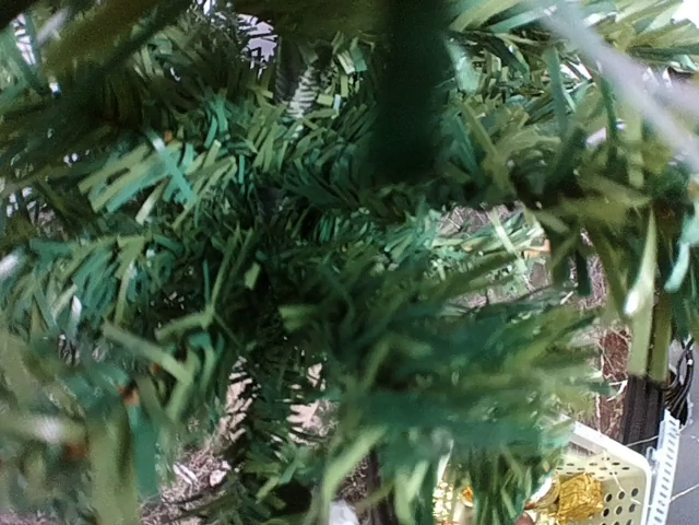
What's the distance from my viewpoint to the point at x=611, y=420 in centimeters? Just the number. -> 32.7
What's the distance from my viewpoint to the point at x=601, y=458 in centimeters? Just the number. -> 23.2
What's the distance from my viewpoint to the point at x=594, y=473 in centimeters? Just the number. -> 24.5
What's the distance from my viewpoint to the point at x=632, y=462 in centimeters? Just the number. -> 21.6
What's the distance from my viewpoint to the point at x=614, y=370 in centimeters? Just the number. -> 37.1
